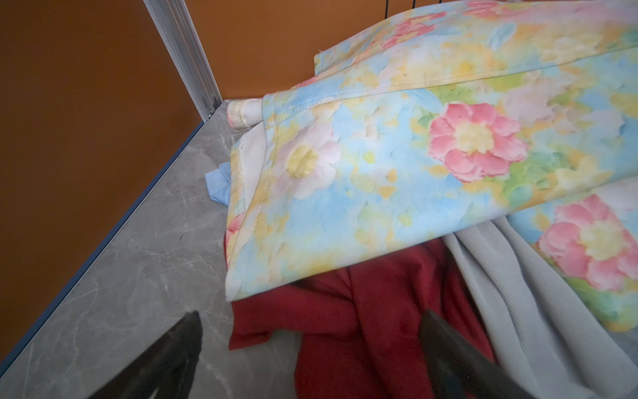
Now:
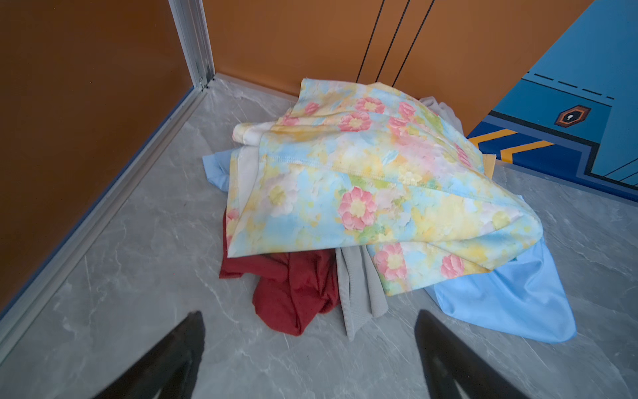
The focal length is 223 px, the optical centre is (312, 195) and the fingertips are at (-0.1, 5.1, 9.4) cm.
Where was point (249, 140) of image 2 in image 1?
[251, 116]
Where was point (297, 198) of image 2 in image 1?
[339, 152]
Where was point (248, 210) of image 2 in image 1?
[256, 205]
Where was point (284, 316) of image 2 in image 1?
out of view
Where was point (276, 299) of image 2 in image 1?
[343, 380]
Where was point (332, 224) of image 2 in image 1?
[427, 181]
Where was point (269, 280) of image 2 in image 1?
[322, 338]
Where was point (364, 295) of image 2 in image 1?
[551, 341]
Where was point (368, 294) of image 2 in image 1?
[559, 337]
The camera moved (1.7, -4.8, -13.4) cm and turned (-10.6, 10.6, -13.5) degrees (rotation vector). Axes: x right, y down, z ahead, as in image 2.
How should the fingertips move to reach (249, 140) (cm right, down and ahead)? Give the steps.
Match in image 1: (251, 116)
Lens distortion: small
With the camera's turn undone = (251, 116) rotated by (10.6, -10.6, 13.5) degrees = (225, 38)
Parallax in y = 38 - 140 = -102 px
Pixels from centre = 38 - 195 = -157 px
Depth = (focal length · move down - pixels from centre · move ahead) / parallax = (223 · (-4.8) - (-157) · (-13.4)) / (-102) = (-1070.4 - 2103.8) / (-102) = -3174.2 / (-102) = 31.1 cm
Right of the camera ≈ -8.7 cm
Down from the camera ≈ -7.1 cm
Offset = (right, down, depth) - fingertips = (-8.7, -7.1, 31.1) - (-0.1, 5.1, 9.4) = (-8.6, -12.2, 21.7) cm
Would the fingertips close on that exact spot? no
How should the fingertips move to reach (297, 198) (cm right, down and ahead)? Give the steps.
Match in image 1: (339, 152)
Lens distortion: small
With the camera's turn undone = (339, 152) rotated by (10.6, -10.6, 13.5) degrees = (313, 111)
Parallax in y = 111 - 198 = -87 px
Pixels from centre = 111 - 195 = -84 px
Depth = (focal length · move down - pixels from centre · move ahead) / parallax = (223 · (-4.8) - (-84) · (-13.4)) / (-87) = (-1070.4 - 1125.6) / (-87) = -2196 / (-87) = 25.2 cm
Right of the camera = (x - centre x) · depth / focal length = (297 - 312) · 25.2 / 223 = -1.7 cm
Down from the camera = (y - centre y) · depth / focal length = (198 - 195) · 25.2 / 223 = 0.3 cm
Offset = (right, down, depth) - fingertips = (-1.7, 0.3, 25.2) - (-0.1, 5.1, 9.4) = (-1.6, -4.8, 15.8) cm
Would the fingertips close on that exact spot? no
